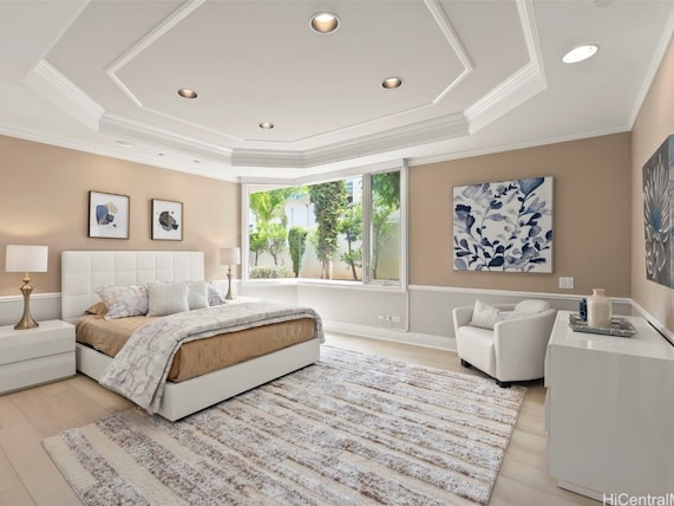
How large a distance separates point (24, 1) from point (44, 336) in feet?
9.21

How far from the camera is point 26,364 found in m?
3.06

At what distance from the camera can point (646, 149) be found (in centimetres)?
274

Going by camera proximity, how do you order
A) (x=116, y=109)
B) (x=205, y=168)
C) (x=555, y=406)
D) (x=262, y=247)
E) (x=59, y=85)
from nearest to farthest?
(x=555, y=406) → (x=59, y=85) → (x=116, y=109) → (x=205, y=168) → (x=262, y=247)

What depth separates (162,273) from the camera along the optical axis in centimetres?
459

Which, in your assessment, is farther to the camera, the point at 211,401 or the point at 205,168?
the point at 205,168

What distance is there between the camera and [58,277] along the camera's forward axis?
3745 millimetres

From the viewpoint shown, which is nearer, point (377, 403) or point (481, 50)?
point (481, 50)

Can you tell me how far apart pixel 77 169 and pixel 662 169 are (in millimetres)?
5222

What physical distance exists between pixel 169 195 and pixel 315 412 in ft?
12.1

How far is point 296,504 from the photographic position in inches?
69.7

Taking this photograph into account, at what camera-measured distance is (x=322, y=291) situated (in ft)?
18.7

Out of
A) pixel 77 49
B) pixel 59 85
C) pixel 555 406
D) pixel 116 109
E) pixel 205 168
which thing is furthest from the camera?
pixel 205 168

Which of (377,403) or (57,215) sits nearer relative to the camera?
(377,403)

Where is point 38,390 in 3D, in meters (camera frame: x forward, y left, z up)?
(3.06, 2.74, -1.26)

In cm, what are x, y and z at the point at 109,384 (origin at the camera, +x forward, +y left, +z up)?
(266, 181, -104)

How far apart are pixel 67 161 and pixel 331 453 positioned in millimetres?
4122

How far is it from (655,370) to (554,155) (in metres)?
2.79

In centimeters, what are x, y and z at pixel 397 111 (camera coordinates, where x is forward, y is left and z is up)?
(363, -62, 147)

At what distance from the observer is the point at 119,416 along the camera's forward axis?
262cm

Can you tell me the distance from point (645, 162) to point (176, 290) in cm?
450

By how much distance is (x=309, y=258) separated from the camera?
237 inches

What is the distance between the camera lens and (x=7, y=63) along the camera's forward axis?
7.32ft
